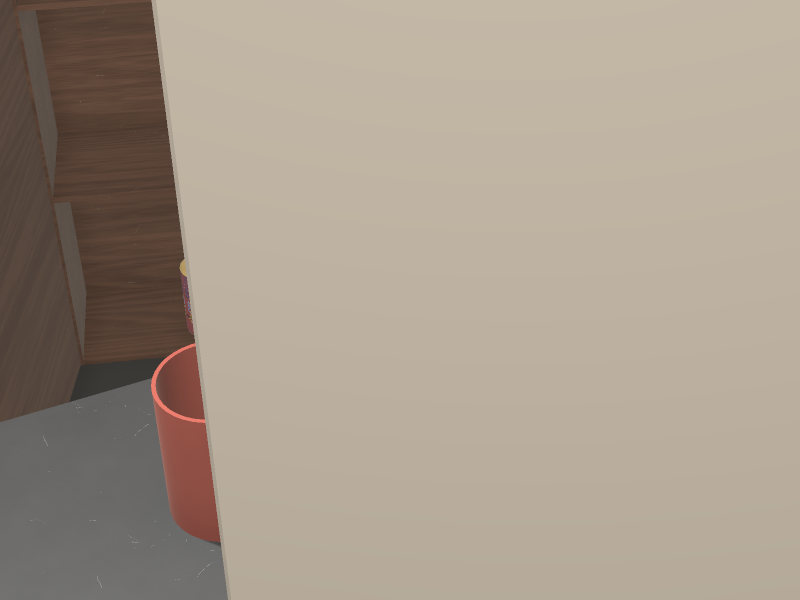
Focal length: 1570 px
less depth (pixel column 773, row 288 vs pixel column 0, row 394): pixel column 773, row 288
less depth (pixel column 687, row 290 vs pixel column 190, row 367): pixel column 687, row 290
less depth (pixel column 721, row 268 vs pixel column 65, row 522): pixel column 721, row 268
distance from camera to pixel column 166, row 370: 1.074 m
